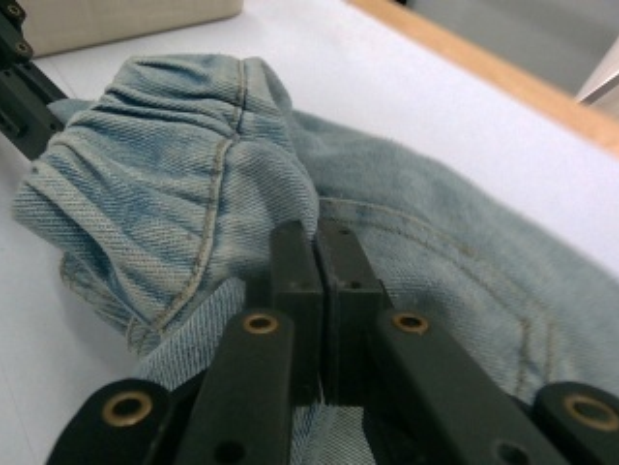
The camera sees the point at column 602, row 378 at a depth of 19.3 cm.
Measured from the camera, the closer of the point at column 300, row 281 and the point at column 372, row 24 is the point at column 300, row 281.
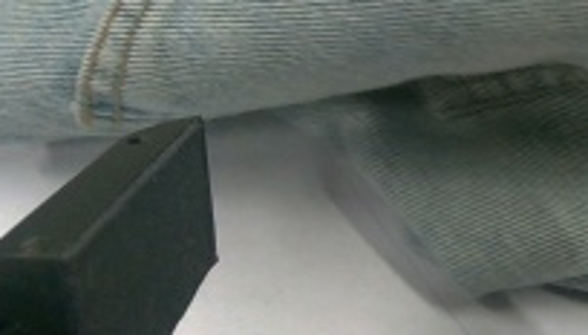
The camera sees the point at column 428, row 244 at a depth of 13.8 cm.
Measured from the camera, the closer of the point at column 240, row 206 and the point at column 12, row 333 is the point at column 12, row 333.
